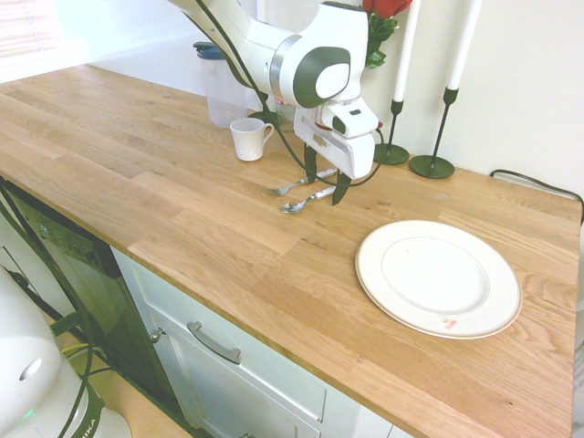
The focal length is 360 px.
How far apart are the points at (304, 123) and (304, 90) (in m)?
0.208
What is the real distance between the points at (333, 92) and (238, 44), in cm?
15.1
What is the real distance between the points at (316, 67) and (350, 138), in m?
0.138
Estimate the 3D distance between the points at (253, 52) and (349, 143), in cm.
20.1
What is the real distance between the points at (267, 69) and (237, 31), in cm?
6.5
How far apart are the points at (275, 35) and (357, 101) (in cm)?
17.1
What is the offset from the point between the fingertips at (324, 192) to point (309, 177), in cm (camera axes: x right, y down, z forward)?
-3.0, -3.2, 0.9
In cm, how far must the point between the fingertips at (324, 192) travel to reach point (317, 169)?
5.1
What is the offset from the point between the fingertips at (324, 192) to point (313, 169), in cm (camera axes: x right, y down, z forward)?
-2.3, -4.8, 0.0
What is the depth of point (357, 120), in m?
0.571
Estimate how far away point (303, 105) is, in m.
0.507
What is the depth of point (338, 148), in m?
0.628
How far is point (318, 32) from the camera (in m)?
0.484
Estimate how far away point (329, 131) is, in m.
0.631
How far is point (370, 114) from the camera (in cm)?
58.6
